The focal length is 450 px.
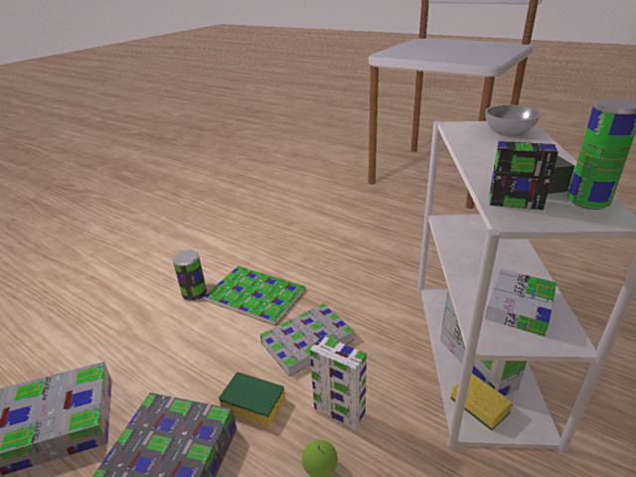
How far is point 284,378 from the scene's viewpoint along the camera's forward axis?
3.093 feet

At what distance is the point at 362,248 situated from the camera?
1342mm

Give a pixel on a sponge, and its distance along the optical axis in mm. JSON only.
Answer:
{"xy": [252, 398], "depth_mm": 857}

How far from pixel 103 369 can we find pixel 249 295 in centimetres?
37.5

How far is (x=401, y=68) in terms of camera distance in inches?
55.97

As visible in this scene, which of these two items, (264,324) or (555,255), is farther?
(555,255)

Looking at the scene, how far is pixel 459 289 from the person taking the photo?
2.648 ft

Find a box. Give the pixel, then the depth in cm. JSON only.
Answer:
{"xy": [522, 302], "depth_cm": 72.6}

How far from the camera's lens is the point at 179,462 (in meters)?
0.73

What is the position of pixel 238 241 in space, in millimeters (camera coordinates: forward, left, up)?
(1404, 248, -11)

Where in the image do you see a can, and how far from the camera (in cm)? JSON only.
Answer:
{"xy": [603, 153], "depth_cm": 55.4}

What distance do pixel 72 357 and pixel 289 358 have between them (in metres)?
0.51

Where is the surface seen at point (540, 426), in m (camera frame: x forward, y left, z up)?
(0.811, -0.402, -0.341)

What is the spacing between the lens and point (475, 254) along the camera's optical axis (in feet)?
2.94

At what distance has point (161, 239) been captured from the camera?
143.4 cm

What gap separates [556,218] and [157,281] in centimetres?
101.8

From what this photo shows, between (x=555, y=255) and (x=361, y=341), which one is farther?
(x=555, y=255)

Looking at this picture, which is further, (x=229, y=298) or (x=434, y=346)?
(x=229, y=298)

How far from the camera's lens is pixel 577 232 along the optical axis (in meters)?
0.55

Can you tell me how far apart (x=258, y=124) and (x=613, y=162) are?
201.7 centimetres
